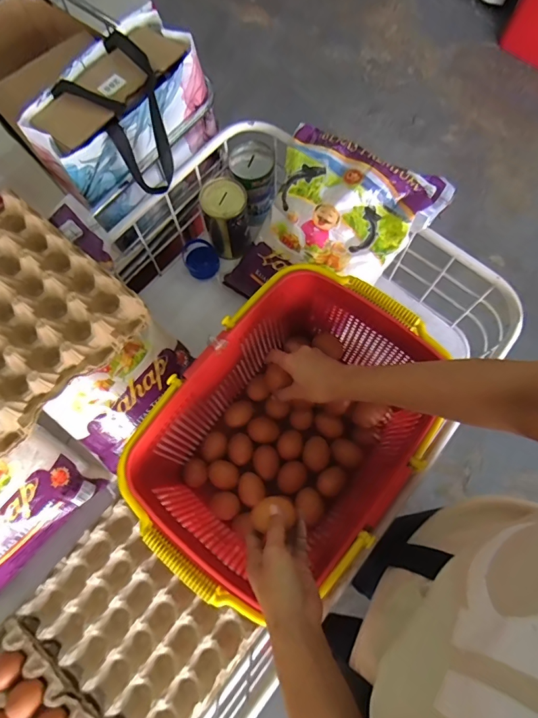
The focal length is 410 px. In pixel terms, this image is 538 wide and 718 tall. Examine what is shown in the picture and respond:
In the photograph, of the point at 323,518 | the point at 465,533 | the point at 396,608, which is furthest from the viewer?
the point at 323,518

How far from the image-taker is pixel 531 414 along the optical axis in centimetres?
37.9

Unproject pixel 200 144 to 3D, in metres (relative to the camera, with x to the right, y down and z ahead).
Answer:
(-0.134, -0.418, 0.807)

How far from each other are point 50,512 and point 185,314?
40.8 cm

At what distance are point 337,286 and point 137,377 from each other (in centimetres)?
33.5

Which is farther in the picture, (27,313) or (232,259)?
(232,259)

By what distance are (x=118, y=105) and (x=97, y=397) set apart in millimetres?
452

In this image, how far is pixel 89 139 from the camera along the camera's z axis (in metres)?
0.620

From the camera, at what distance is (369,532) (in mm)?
479

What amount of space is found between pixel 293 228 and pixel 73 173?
35.3 cm

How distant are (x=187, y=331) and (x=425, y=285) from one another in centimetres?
46.6

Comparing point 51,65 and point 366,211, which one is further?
point 51,65

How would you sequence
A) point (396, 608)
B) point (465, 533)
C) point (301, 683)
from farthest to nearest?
point (465, 533)
point (396, 608)
point (301, 683)

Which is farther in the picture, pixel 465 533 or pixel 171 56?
pixel 171 56

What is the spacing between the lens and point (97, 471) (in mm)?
712

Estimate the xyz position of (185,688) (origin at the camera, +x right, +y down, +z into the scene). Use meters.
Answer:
(-0.128, 0.504, 0.633)

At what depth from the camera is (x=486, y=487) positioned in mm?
1256

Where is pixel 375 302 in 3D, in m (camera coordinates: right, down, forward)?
(0.150, -0.080, 0.579)

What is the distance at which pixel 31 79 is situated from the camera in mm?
842

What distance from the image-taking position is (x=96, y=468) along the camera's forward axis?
0.713m

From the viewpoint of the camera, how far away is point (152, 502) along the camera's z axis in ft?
1.674

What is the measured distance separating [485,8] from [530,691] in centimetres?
284.4

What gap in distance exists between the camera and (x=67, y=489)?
2.141ft
